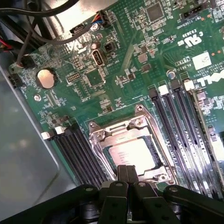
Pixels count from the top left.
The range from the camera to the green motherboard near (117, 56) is 17 centimeters.
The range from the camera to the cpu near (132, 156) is 20 centimeters.
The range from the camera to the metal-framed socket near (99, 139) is 20 centimeters.
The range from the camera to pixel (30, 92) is 21 centimeters.
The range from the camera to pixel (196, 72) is 16 centimeters.
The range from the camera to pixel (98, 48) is 17 centimeters.
